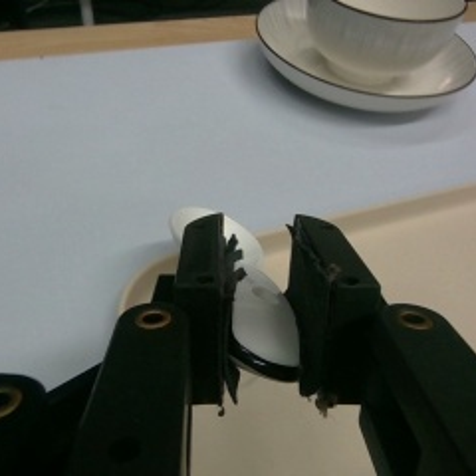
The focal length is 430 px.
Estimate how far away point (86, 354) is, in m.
0.188
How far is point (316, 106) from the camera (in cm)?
33.6
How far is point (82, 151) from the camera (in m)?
0.276
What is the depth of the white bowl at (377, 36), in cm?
30.1
